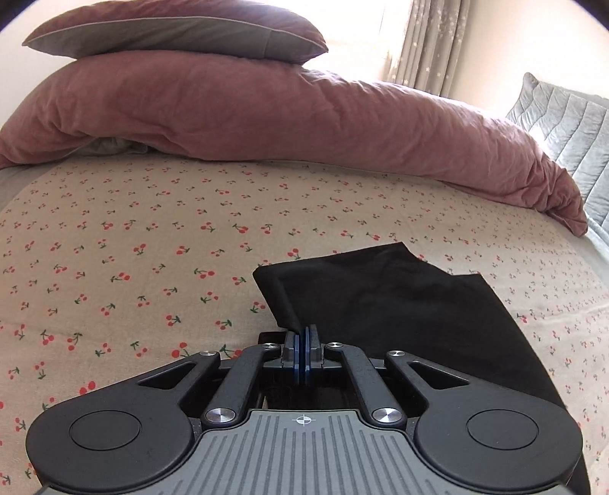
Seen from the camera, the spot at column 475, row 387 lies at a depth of 6.1 cm.
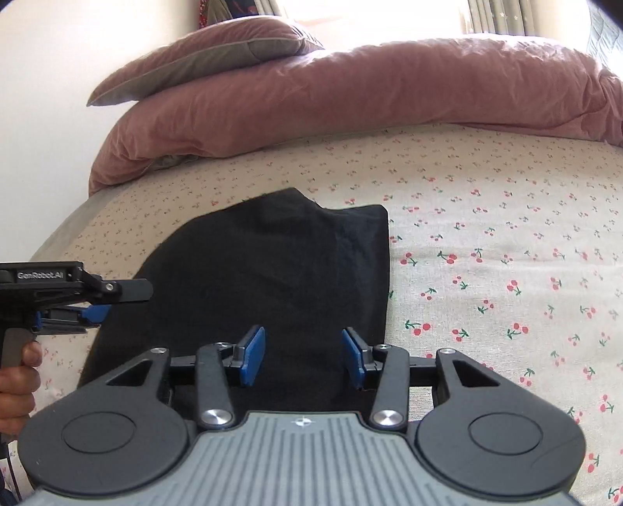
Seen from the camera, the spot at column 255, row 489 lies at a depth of 3.8 cm.
